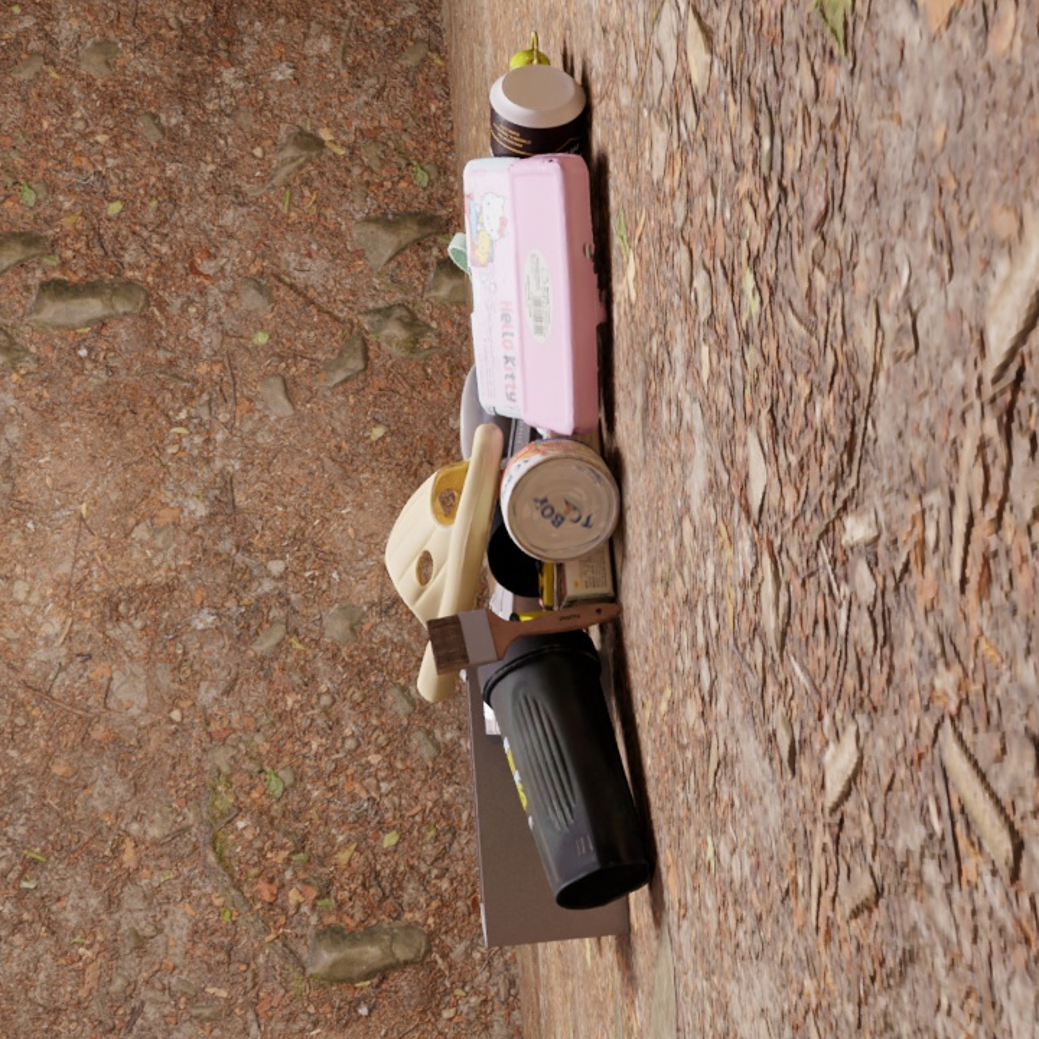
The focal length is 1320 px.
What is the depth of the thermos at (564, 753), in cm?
97.7
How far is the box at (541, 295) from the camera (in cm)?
99.1
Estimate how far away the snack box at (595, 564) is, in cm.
108.2
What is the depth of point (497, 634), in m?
0.97
